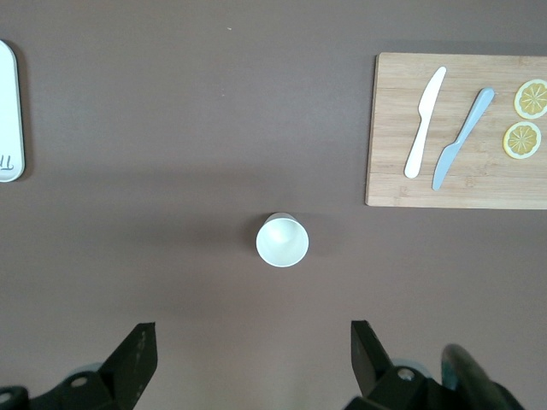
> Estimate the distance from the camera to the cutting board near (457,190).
54.9 cm
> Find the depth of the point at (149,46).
50.9 cm
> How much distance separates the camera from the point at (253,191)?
55.7 cm
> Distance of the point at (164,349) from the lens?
61.4 cm
